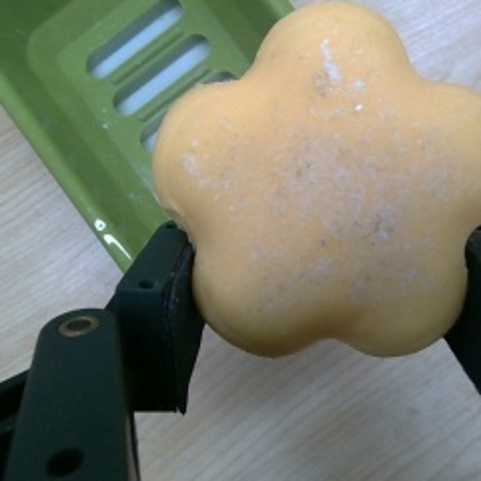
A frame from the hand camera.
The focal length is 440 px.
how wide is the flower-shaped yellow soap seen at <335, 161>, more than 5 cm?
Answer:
yes
